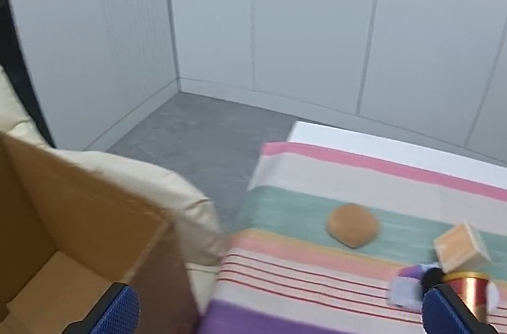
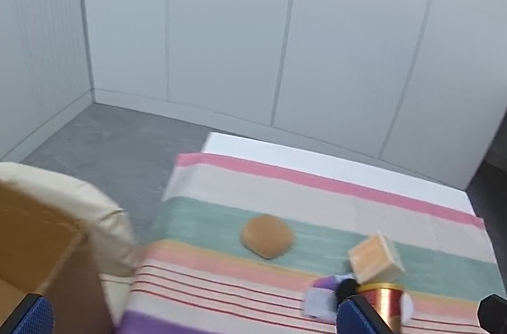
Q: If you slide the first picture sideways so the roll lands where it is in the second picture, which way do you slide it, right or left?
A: left
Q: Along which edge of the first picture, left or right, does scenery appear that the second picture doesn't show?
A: left
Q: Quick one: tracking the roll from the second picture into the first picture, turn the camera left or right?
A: right
